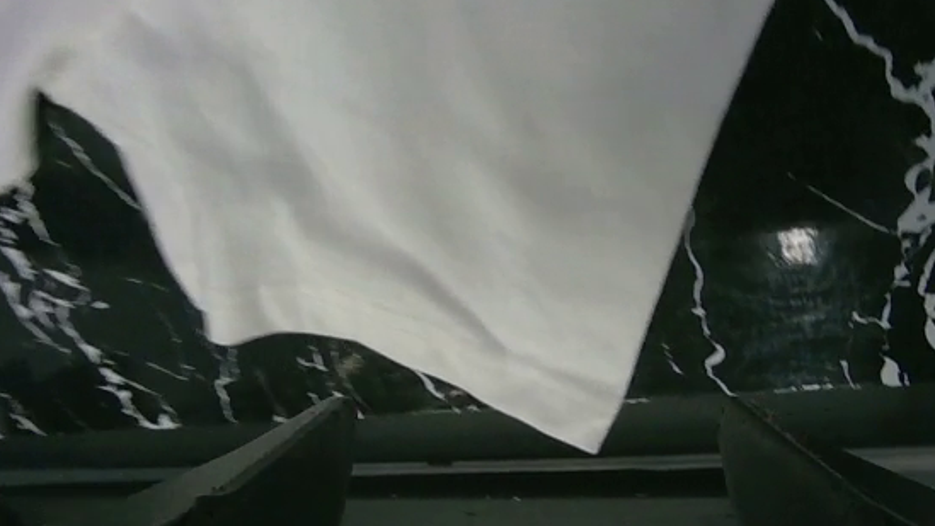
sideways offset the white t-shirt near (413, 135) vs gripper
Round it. left by 3 centimetres
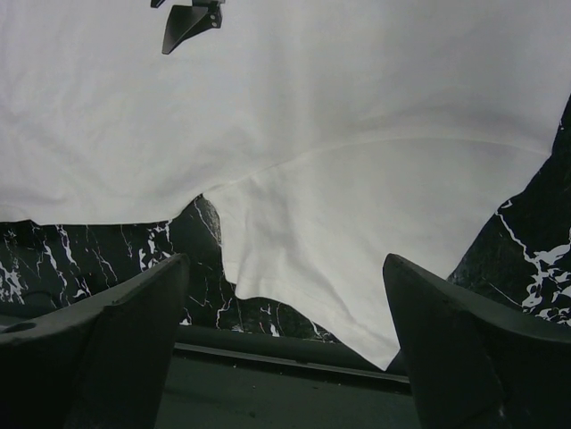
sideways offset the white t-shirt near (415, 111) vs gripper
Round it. right by 8 centimetres
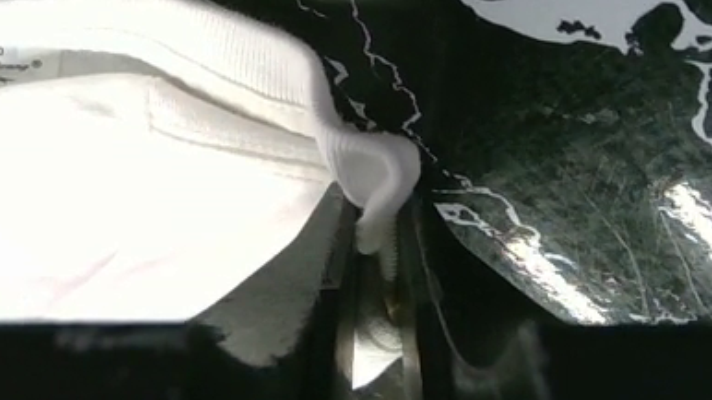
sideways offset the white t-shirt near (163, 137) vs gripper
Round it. left by 4 centimetres
